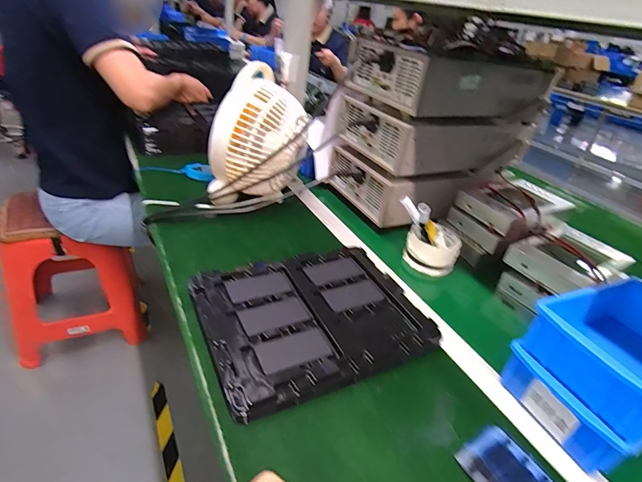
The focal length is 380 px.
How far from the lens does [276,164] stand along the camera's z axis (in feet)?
2.205

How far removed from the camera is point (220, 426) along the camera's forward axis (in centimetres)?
37.2

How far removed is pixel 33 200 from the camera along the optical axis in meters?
1.016

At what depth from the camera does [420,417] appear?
41.0 cm

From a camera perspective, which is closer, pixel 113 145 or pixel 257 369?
pixel 257 369

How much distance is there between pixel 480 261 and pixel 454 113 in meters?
0.270

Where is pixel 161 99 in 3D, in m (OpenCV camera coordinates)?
(-0.381, -0.337, 0.898)

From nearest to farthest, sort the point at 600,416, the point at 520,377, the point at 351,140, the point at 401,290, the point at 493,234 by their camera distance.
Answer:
1. the point at 600,416
2. the point at 520,377
3. the point at 401,290
4. the point at 493,234
5. the point at 351,140

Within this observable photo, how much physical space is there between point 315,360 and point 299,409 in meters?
0.055

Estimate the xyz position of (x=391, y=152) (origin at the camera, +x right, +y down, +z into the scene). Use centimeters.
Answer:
(12.8, -16.1, 68.1)

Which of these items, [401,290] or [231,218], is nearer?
[401,290]

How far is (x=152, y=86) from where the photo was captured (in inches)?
33.93

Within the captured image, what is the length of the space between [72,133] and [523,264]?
1002 millimetres

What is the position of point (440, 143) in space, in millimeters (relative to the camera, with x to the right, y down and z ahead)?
(219, -178, 689)

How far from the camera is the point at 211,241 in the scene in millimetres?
663

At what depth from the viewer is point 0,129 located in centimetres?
211.5

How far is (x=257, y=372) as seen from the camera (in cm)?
40.4

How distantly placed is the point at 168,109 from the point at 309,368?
0.782 metres

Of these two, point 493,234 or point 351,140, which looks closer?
point 493,234

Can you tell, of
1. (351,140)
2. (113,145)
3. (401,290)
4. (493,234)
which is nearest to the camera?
(401,290)

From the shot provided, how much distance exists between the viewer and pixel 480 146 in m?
0.742

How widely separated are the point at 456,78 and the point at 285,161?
321mm

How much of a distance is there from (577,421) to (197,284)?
0.464 m
